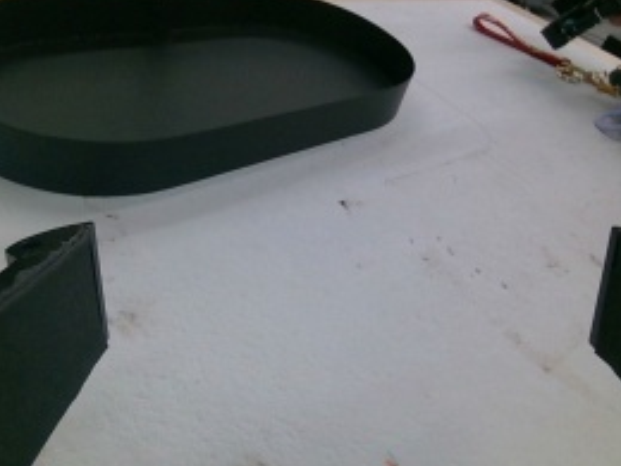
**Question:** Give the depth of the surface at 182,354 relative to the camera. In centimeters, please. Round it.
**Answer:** 19 centimeters.

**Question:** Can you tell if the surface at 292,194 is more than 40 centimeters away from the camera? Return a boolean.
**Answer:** False

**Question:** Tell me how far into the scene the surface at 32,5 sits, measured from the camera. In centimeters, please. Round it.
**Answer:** 29 centimeters.

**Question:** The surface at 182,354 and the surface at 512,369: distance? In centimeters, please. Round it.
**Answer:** 14 centimeters.

